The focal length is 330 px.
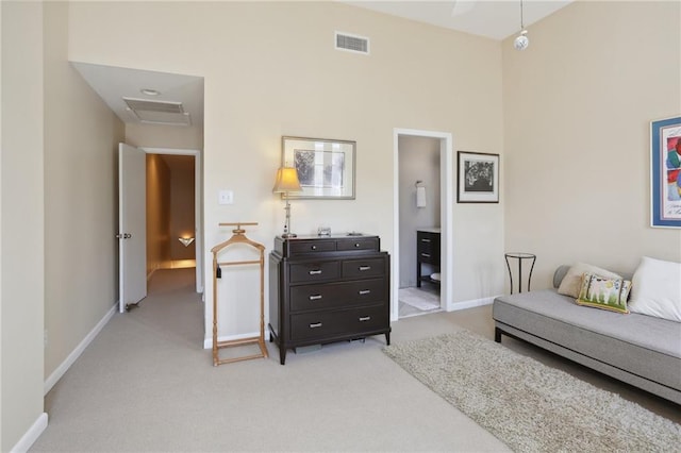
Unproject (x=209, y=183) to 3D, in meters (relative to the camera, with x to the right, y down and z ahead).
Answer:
(-1.21, -0.40, 3.05)

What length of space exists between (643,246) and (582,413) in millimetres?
1875

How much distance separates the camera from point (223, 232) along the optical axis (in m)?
3.14

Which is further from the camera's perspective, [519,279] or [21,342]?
[519,279]

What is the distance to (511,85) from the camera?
14.0 ft

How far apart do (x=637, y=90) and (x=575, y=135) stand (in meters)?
0.62

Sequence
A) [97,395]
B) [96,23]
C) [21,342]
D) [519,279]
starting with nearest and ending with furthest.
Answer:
[21,342] → [97,395] → [96,23] → [519,279]

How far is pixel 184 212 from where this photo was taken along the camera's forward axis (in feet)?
28.2

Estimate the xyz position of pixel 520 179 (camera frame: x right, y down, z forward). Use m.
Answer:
(2.29, -0.60, 4.20)

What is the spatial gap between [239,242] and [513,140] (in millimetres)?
3616

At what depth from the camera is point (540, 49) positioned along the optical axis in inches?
153

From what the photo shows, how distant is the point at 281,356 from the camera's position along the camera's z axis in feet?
8.91

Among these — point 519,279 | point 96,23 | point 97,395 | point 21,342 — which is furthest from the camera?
point 519,279

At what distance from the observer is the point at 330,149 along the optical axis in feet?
11.3

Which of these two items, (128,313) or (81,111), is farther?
(128,313)

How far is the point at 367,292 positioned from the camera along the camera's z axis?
3.00m

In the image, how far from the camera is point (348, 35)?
3.54 meters

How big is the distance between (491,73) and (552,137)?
1.22m

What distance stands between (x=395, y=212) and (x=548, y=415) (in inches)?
89.8

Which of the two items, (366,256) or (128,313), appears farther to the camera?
(128,313)

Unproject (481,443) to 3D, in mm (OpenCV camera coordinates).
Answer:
(755, 1166, 1775)

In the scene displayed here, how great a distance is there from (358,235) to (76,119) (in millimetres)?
2726

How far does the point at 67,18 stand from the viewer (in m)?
2.66
